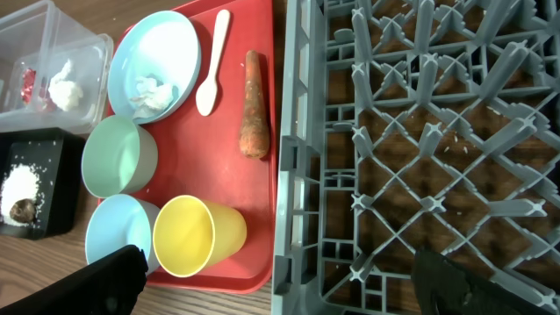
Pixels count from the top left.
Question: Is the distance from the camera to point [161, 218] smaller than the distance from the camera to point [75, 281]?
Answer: No

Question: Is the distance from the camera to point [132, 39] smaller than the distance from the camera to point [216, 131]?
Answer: No

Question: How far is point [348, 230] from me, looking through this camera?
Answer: 29.4 cm

